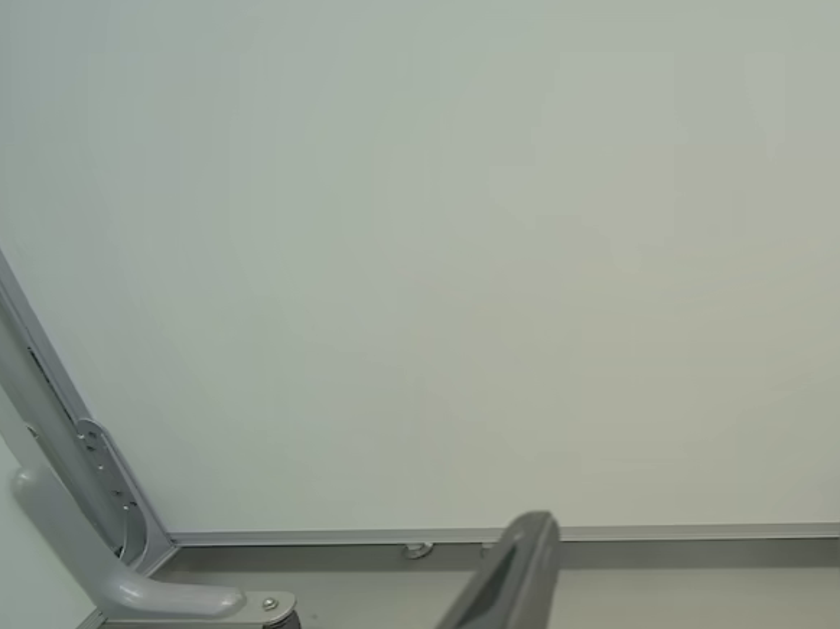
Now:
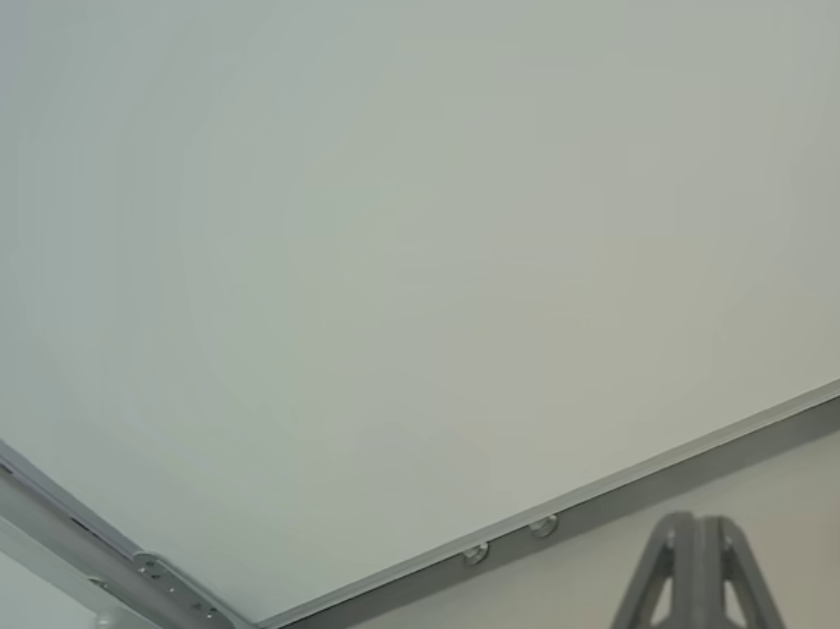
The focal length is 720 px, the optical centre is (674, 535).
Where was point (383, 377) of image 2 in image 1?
[411, 353]
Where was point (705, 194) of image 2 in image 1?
[778, 317]
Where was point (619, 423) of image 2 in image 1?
[615, 484]
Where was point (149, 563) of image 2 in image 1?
[91, 433]
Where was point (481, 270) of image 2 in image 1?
[548, 297]
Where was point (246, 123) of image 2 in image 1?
[390, 77]
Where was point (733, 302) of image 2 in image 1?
[764, 419]
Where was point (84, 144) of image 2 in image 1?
[225, 27]
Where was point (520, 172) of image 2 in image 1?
[622, 229]
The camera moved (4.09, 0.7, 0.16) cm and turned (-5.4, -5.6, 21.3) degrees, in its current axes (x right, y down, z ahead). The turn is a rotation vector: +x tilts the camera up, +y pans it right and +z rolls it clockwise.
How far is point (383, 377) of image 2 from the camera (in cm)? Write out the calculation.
Same point in image 1: (411, 353)
Lens distortion: small
Corrected for the turn = (411, 353) rotated by (5.4, 5.6, -21.3) degrees = (423, 383)
Parallax in x = 423 - 383 = 40 px
Pixels from centre = 423 - 674 = -251 px
Depth = (focal length * move right - pixels from centre * move ahead) / parallax = (720 * 4.09 - (-251) * 0.16) / 40 = (2944.8 - (-40.16)) / 40 = 2984.96 / 40 = 74.6 cm
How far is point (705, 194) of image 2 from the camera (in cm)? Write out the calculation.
Same point in image 1: (778, 317)
Lens distortion: small
Corrected for the turn = (778, 317) rotated by (5.4, 5.6, -21.3) degrees = (750, 201)
Parallax in x = 750 - 705 = 45 px
Pixels from centre = 750 - 674 = 76 px
Depth = (focal length * move right - pixels from centre * move ahead) / parallax = (720 * 4.09 - 76 * 0.16) / 45 = (2944.8 - 12.16) / 45 = 2932.64 / 45 = 65.2 cm
